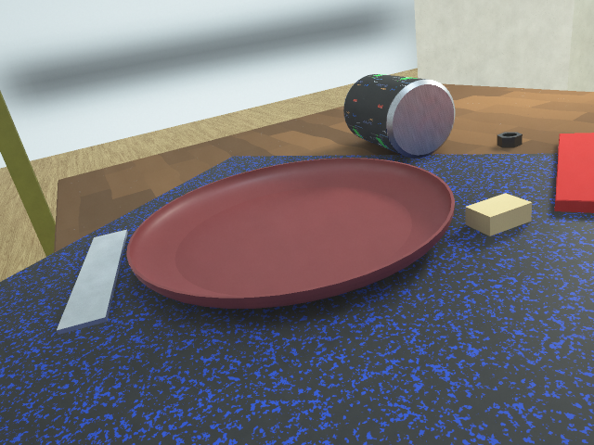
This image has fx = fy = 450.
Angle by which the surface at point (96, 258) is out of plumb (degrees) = 90 degrees
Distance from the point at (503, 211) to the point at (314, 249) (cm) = 12.1 centimetres
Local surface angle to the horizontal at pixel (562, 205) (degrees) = 88 degrees
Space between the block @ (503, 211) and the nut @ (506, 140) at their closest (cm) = 15.1 centimetres
